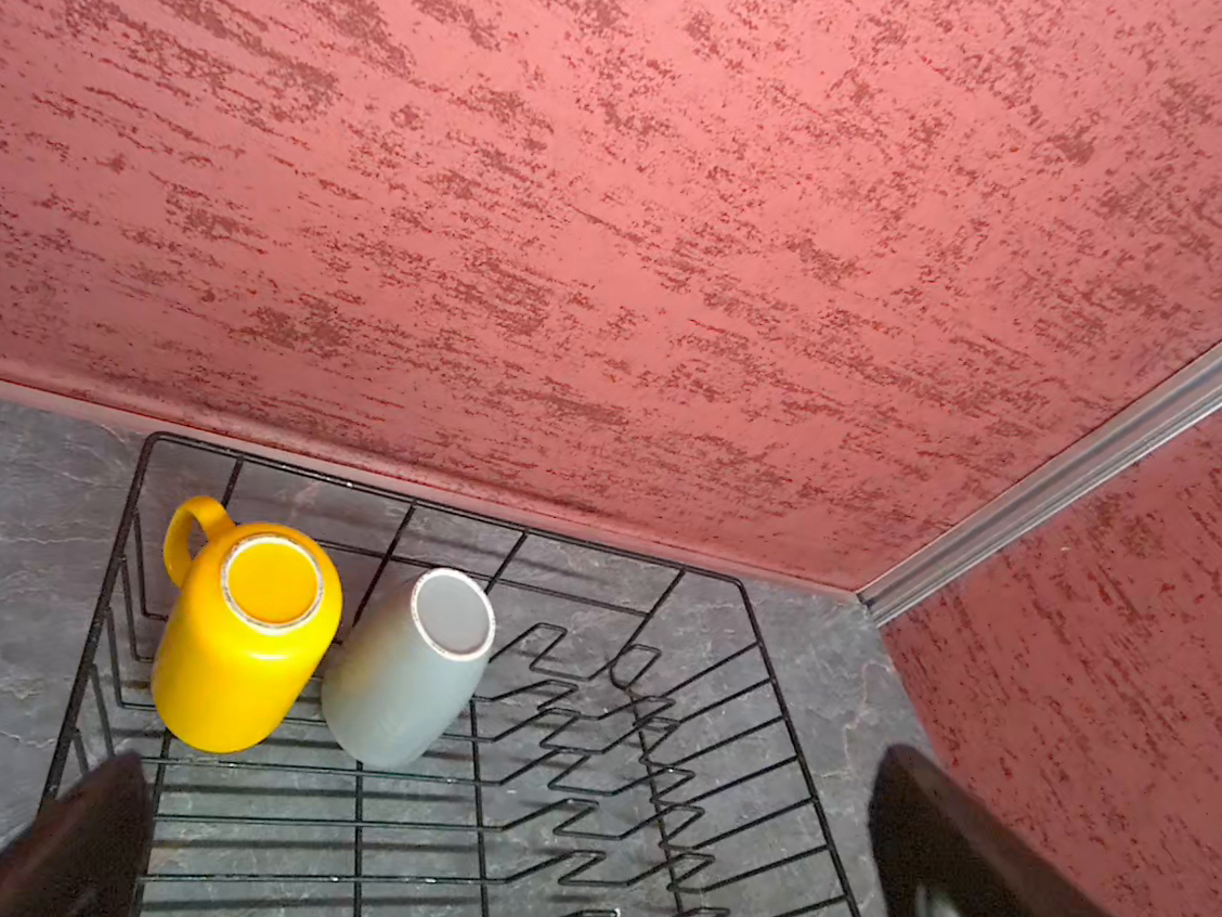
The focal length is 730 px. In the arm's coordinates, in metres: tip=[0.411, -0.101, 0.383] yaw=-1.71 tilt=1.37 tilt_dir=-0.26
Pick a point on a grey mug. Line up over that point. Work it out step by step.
Grey mug: pixel (406, 686)
Going straight down, the gripper lands: below the picture
Error right in the picture ≈ 0.092 m
Error up in the picture ≈ 0.162 m
Picture right, in the arm's axes = (cos(yaw), sin(yaw)) = (cos(-1.71), sin(-1.71)) = (-0.139, -0.990)
Picture up, in the arm's axes = (-sin(yaw), cos(yaw)) = (0.990, -0.139)
Move = error right × picture right + error up × picture up = 0.092 × (-0.139, -0.990) + 0.162 × (0.990, -0.139) = (0.148, -0.114) m
Goal = tip + move = (0.411, -0.101) + (0.148, -0.114) = (0.559, -0.215) m
Distance to move = √(0.148² + (-0.114)²) = 0.187 m
Lined up already (within 0.02 m)? 0.187 ≥ 0.02, so no
